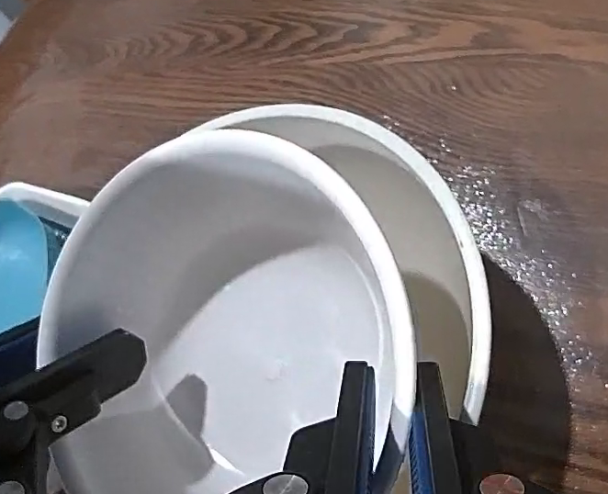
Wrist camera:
- Is the surface at (125, 175) less than 400mm from the camera? Answer yes or no.
- yes
- Camera-to-surface at (471, 429) range, in millimetres?
- Somewhere near 94mm.
- Hey, which is nearer the camera, the surface at (163, 477) or the surface at (172, 8)?
- I'd say the surface at (163, 477).
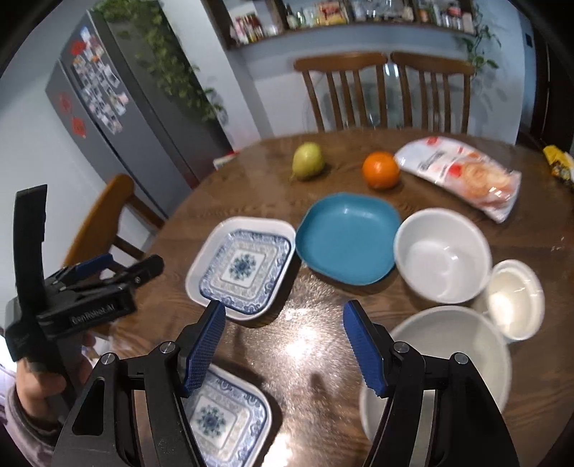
- Is the surface at (313, 416) less than 89mm from the camera? Answer yes or no.
- no
- Camera-to-teal square plate at (348, 238) range, in millimetres?
- Somewhere near 285mm.
- Hey, which is nearer the camera, the surface at (411, 86) or the white round bowl at (443, 255)?
- I'd say the white round bowl at (443, 255).
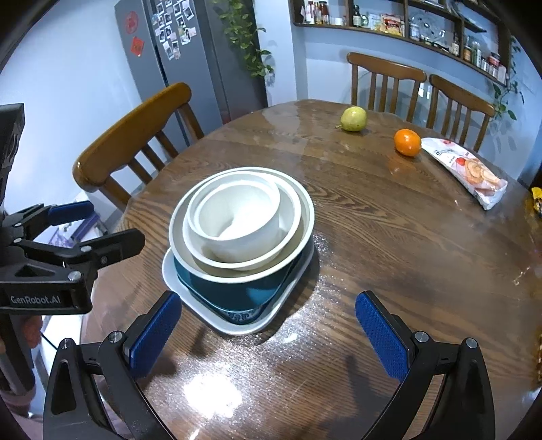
- Is the surface at (192, 184) less than 260mm from the camera? Answer yes or no.
- no
- Camera-to-surface at (342, 393) range, in millimetres?
- Somewhere near 144mm.
- Hey, which is nearer the camera, the surface at (162, 138) or the surface at (101, 194)?
- I'd say the surface at (162, 138).
